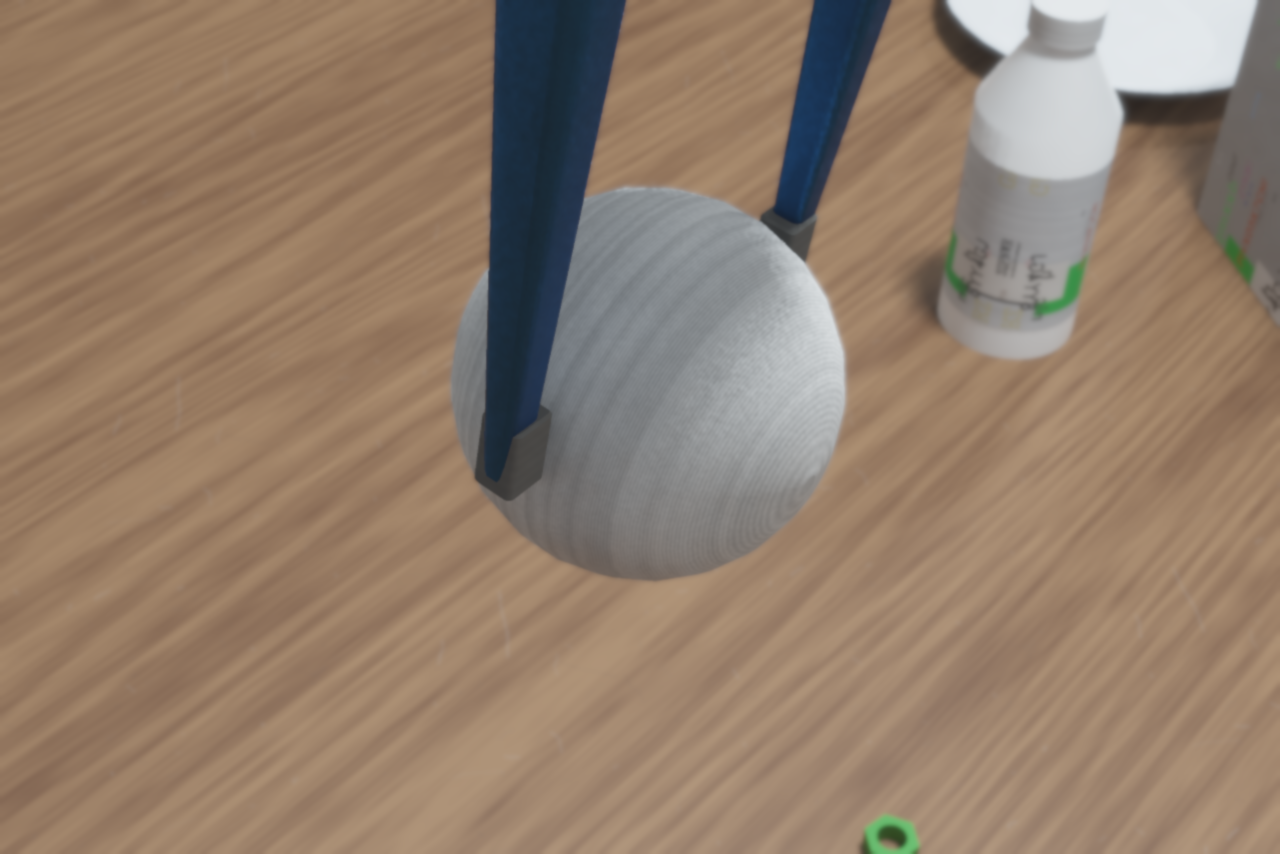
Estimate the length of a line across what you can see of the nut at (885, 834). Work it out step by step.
Actual size ≈ 1.7 cm
Edges: (864, 834), (915, 834)
Size in the image = 915 - 864 = 51 px
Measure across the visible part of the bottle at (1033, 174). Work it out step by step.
Actual size ≈ 5.7 cm
Edges: (964, 162), (1104, 188)
Size in the image = sqrt((1104 - 964)^2 + (188 - 162)^2) = 142 px
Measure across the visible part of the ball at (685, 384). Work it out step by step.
Actual size ≈ 6.3 cm
Edges: (613, 577), (749, 216)
Size in the image = sqrt((749 - 613)^2 + (577 - 216)^2) = 386 px
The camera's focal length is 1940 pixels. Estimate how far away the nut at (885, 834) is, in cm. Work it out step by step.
Depth = focal length * actual size / size in the image = 1940 * 1.7 / 51 = 64.7 cm
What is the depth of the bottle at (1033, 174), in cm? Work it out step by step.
Depth = focal length * actual size / size in the image = 1940 * 5.7 / 142 = 77.9 cm
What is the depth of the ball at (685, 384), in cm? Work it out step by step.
Depth = focal length * actual size / size in the image = 1940 * 6.3 / 386 = 31.7 cm
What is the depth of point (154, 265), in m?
0.856
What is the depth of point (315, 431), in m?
0.778
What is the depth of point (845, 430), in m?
0.791
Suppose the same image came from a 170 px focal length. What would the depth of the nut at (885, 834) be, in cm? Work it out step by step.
Depth = focal length * actual size / size in the image = 170 * 1.7 / 51 = 5.7 cm
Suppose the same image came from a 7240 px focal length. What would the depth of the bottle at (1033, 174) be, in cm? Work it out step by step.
Depth = focal length * actual size / size in the image = 7240 * 5.7 / 142 = 290.6 cm
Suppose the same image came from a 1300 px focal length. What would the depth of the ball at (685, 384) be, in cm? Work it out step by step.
Depth = focal length * actual size / size in the image = 1300 * 6.3 / 386 = 21.2 cm
